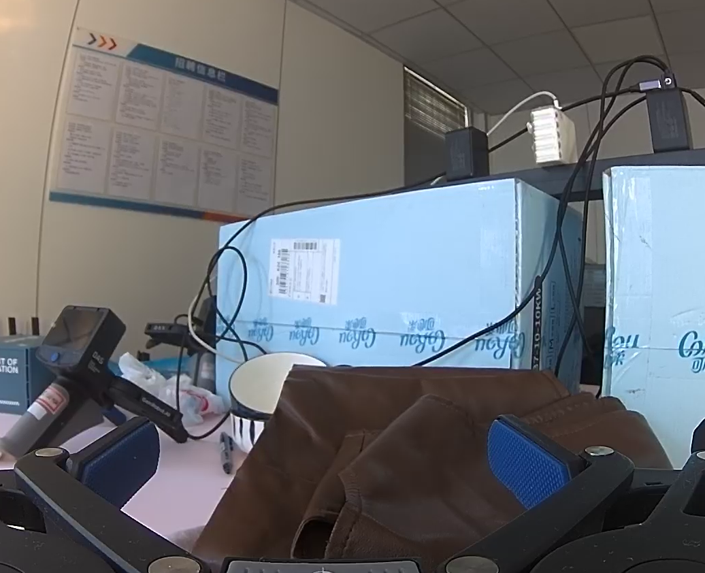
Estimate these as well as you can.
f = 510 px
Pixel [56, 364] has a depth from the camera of 45 cm.
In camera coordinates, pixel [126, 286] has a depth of 200 cm.
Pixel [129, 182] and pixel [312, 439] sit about 200 cm from each other.
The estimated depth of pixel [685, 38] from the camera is 256 cm.
